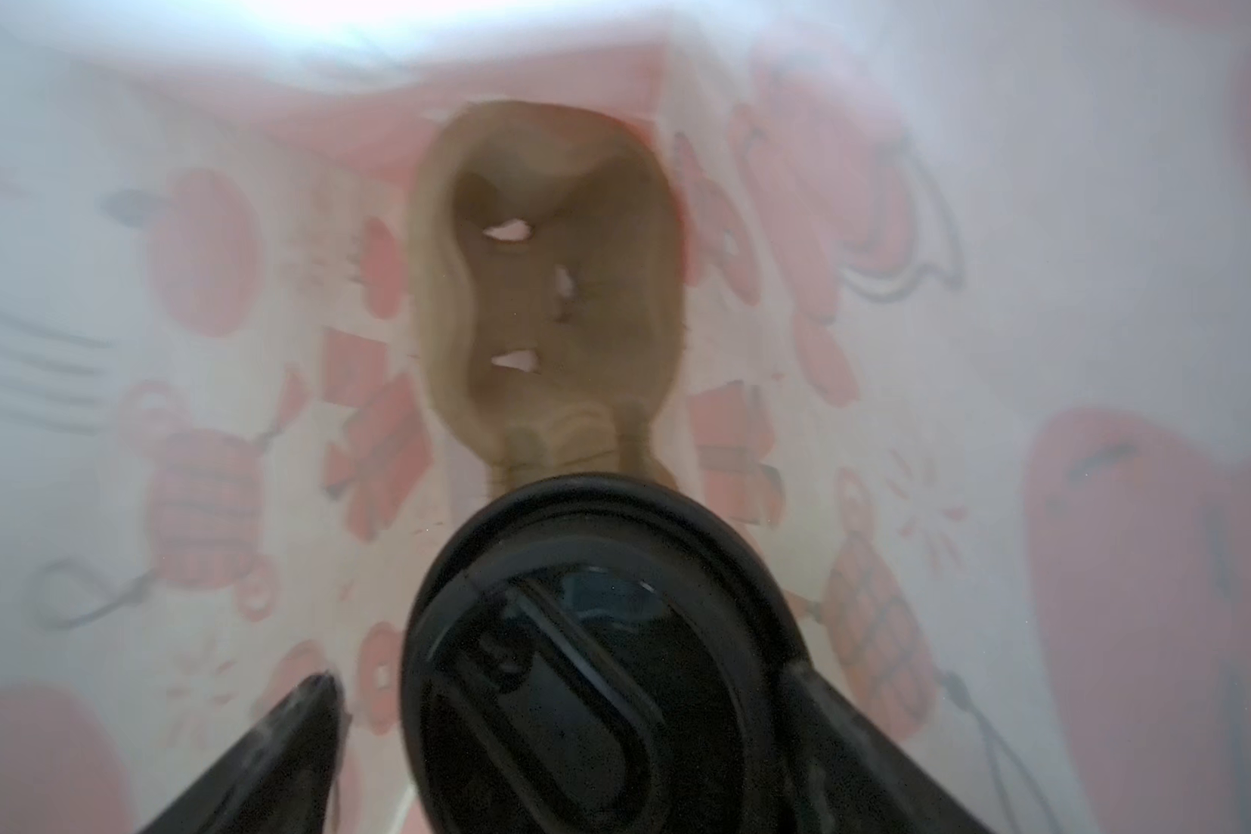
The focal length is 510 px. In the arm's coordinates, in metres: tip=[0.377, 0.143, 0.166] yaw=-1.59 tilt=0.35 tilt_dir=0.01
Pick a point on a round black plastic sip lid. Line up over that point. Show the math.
Round black plastic sip lid: pixel (606, 720)
Where the gripper would land: (550, 677)
Error right in the picture ≈ 0.011 m
Error up in the picture ≈ -0.008 m
Picture right, in the arm's axes = (cos(yaw), sin(yaw)) = (cos(-1.59), sin(-1.59)) = (-0.019, -1.000)
Picture up, in the arm's axes = (-sin(yaw), cos(yaw)) = (1.000, -0.019)
Move = error right · picture right + error up · picture up = 0.011 · (-0.019, -1.000) + (-0.008) · (1.000, -0.019) = (-0.008, -0.011) m
New position = tip + move = (0.377, 0.143) + (-0.008, -0.011) = (0.369, 0.132) m
Distance to move = √((-0.008)² + (-0.011)²) = 0.014 m
Lined up to begin with (within 0.02 m)? 0.014 < 0.02, so yes
